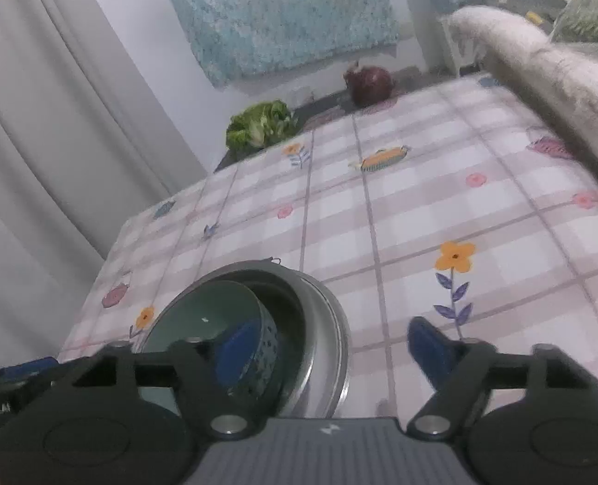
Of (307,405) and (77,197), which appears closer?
(307,405)

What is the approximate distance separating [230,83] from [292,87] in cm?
41.4

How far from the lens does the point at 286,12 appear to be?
1721mm

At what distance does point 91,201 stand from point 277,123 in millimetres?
1155

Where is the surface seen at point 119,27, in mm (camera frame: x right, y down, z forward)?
(-975, -1116, 1370)

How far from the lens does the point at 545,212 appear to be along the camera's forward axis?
22.9cm

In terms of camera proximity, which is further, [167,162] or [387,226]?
[167,162]

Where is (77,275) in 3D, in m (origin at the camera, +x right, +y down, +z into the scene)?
(-0.980, 0.144, 1.290)

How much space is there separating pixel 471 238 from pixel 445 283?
1.94 inches

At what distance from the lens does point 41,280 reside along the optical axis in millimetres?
1096

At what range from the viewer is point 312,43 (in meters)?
1.829

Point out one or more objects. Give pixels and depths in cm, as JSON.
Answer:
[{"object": "green bowl", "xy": [206, 312], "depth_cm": 23.4}, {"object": "steel bowl", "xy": [326, 325], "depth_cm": 19.7}]

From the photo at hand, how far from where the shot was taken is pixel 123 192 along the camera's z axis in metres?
1.618

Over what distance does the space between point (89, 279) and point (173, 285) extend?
1.210 meters

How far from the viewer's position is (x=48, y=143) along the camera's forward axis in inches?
47.66

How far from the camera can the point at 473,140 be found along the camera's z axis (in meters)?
0.346

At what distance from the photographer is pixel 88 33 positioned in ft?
4.333
